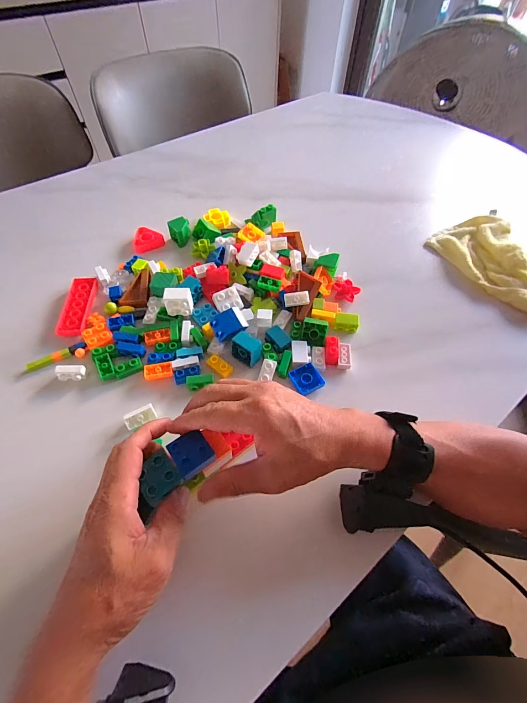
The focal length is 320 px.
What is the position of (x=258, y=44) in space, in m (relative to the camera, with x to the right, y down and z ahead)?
(-0.031, -1.895, 1.975)

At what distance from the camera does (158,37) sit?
158.5cm

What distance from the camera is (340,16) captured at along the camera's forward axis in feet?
6.472

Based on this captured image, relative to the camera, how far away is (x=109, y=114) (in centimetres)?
87.1

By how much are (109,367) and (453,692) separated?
55.5cm

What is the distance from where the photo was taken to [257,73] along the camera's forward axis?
6.895ft

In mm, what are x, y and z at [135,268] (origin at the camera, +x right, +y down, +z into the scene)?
(-191, -123, 482)

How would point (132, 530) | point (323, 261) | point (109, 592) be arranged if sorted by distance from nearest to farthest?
point (109, 592), point (132, 530), point (323, 261)

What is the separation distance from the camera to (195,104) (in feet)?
3.184

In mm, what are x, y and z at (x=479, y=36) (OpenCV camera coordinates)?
(545, -794, 805)

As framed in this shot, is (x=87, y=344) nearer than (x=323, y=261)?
Yes

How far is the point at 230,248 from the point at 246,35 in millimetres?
2219

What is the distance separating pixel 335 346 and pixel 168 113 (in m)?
0.958

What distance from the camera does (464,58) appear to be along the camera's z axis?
2.755 ft

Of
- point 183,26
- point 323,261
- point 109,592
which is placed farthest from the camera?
point 183,26

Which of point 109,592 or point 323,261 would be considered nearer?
point 109,592

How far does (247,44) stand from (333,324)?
7.792ft

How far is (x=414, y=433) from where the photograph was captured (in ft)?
0.931

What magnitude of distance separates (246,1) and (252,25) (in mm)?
110

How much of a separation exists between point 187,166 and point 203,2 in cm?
169.2

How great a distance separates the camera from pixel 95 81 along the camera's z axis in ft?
2.763

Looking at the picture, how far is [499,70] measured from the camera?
83.9 centimetres

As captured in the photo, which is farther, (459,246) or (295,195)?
(295,195)
